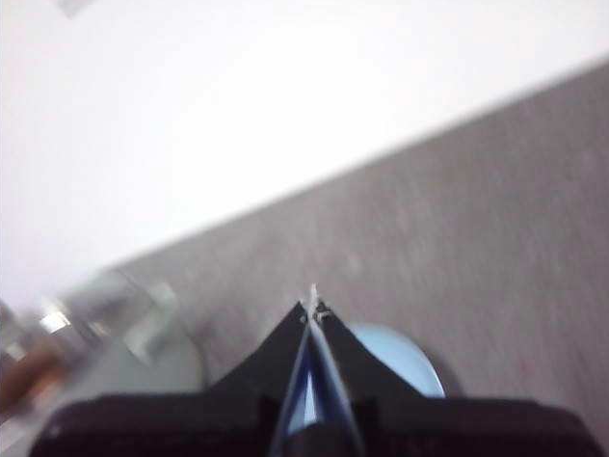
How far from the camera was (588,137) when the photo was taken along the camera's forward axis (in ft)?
1.689

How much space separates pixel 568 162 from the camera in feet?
1.615

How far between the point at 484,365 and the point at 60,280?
109.4cm

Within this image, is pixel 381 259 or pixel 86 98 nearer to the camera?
pixel 381 259

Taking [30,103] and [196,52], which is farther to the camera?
[30,103]

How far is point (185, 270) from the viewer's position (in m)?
0.806

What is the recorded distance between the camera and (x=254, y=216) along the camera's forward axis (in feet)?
2.880

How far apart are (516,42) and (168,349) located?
64.3 centimetres

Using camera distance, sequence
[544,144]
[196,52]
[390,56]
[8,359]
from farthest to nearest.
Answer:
1. [196,52]
2. [390,56]
3. [544,144]
4. [8,359]

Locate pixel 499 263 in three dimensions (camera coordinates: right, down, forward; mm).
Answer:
(184, 33, 408)

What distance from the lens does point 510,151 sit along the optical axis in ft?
1.898

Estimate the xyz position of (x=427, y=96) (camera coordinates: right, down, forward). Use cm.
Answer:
(20.5, -22.0, 72.3)

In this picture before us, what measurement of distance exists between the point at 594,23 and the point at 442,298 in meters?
0.510

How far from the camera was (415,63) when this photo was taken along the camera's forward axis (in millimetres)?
695

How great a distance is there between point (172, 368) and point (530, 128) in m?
0.553

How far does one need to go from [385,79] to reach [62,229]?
80.2 centimetres

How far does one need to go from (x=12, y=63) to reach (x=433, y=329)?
884 millimetres

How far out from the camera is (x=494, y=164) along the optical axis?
1.876ft

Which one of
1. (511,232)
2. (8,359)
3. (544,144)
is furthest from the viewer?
(544,144)

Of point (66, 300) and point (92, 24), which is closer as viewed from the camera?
point (66, 300)

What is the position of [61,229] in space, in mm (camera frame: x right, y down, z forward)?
(-566, 3, 1025)

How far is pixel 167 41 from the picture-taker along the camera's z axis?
746 millimetres

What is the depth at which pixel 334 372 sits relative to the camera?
0.285 feet
